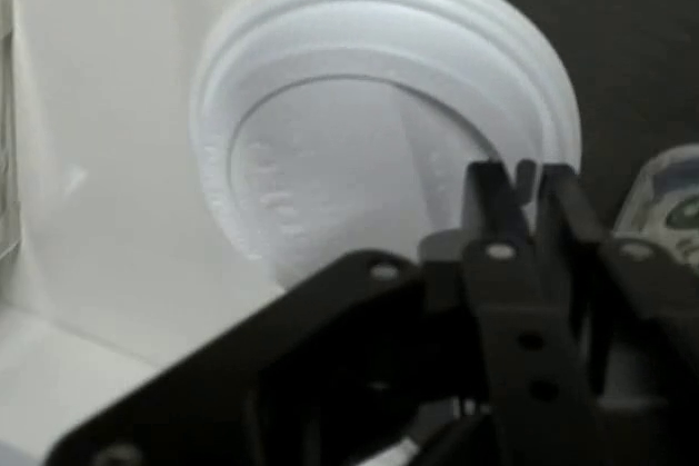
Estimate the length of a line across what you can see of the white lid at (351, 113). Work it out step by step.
Physical span ≈ 8.4 cm
Edges: (206, 194), (525, 18)
Apparent span = √((525 - 206)² + (194 - 18)²) = 364 px
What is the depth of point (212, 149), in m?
0.189
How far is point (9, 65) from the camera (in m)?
0.509
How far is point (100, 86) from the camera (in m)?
0.483
